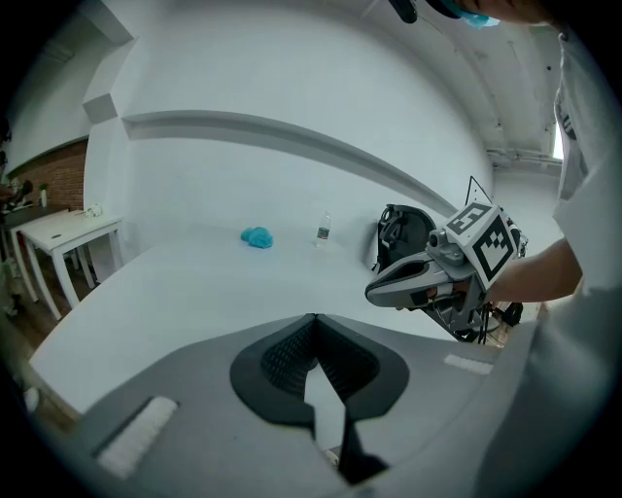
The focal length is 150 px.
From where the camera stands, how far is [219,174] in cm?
82.9

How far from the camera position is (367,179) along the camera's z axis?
1169 millimetres

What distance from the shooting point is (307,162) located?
3.223ft

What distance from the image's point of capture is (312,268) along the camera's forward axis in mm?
600

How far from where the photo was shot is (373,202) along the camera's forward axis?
1.258 m

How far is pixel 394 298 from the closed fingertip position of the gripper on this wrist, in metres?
0.102

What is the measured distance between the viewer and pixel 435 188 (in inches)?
51.51

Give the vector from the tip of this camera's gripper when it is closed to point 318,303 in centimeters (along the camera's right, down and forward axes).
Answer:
(0.6, 10.6, 28.4)

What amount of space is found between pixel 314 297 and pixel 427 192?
6.005 ft

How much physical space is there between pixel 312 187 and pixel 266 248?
613 millimetres

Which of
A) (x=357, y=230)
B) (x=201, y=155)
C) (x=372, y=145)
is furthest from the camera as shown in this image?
(x=357, y=230)

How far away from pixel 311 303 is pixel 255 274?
0.211 meters

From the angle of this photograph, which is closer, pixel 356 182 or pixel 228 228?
pixel 228 228

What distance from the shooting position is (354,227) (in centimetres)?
127.0

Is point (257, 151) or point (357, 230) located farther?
point (357, 230)

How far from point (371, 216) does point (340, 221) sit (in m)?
0.333

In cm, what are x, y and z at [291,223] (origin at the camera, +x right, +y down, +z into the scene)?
(-16.6, -17.8, 108.0)

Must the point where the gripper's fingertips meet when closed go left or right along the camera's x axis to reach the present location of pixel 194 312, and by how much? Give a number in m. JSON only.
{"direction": "left", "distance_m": 0.262}

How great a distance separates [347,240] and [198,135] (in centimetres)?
141.9

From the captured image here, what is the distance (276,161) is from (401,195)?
124.2 cm

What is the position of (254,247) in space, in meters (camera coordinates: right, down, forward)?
(-0.285, 0.003, 0.679)

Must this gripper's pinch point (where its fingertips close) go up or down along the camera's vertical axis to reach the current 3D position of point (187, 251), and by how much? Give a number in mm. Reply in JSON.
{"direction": "up", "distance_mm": 36}

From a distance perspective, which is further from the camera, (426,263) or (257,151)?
(257,151)

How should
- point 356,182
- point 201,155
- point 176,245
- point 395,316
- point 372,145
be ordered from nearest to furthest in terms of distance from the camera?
point 395,316, point 176,245, point 201,155, point 372,145, point 356,182

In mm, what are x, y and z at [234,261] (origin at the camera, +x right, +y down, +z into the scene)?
(-293, 53, 508)

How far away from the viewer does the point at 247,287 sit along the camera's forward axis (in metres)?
0.388

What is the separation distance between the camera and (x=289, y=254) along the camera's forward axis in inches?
27.57
